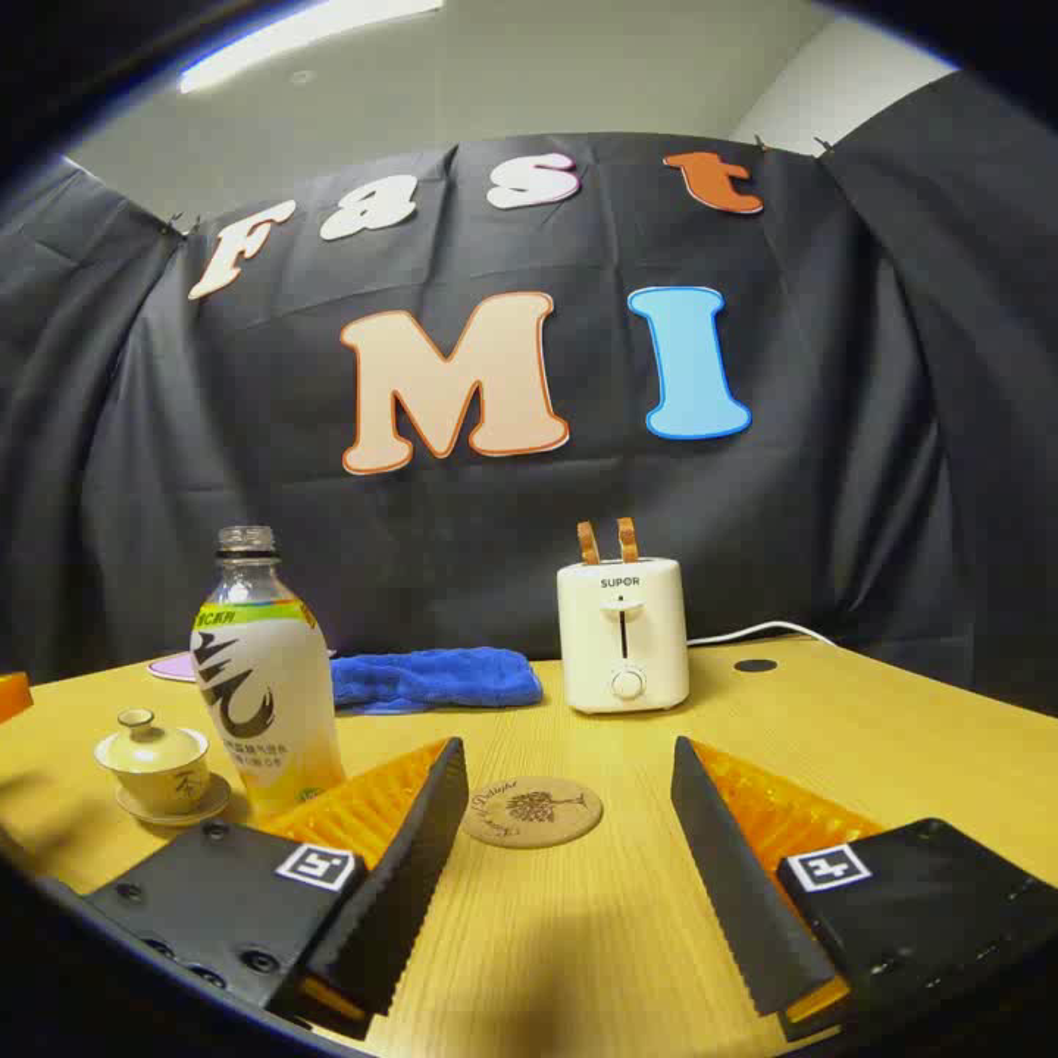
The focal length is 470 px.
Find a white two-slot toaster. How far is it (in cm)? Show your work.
Pixel: (623, 632)
Edges: (560, 640), (684, 631)
Size in the image = √((684 − 560)² + (640 − 631)²) = 124 px
Physical size ≈ 13.0 cm
Depth = focal length × physical size / size in the image = 470 × 13.0 / 124 = 49.3 cm
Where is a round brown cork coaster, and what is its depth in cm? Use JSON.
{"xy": [529, 811], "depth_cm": 26.7}
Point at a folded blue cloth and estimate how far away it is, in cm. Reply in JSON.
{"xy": [434, 682], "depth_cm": 51.1}
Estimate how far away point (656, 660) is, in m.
0.459
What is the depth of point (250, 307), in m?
0.735
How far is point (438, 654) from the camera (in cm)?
56.5
